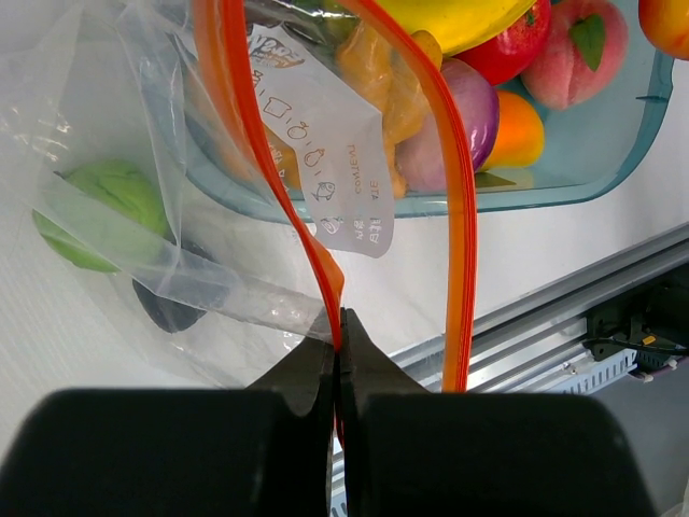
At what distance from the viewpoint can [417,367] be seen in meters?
0.417

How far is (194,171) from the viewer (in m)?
0.258

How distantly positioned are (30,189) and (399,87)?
0.243 meters

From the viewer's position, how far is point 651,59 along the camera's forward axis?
31.2 centimetres

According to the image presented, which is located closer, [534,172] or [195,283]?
[195,283]

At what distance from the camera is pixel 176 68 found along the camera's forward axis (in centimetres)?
22.8

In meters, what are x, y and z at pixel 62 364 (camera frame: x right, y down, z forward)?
(-0.212, 0.076, 0.310)

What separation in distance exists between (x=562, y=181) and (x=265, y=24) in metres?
0.249

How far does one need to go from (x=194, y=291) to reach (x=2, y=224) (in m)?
0.132

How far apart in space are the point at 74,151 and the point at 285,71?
0.580 feet

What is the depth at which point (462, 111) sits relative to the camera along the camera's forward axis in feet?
0.769

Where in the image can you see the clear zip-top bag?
[129,129]

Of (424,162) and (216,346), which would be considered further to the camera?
(216,346)

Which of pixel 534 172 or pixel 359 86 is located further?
pixel 534 172

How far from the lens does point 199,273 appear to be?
0.285 meters

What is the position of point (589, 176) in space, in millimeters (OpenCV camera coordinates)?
(189, -67, 324)

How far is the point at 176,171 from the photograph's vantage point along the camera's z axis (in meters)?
0.268

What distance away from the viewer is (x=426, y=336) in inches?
16.19
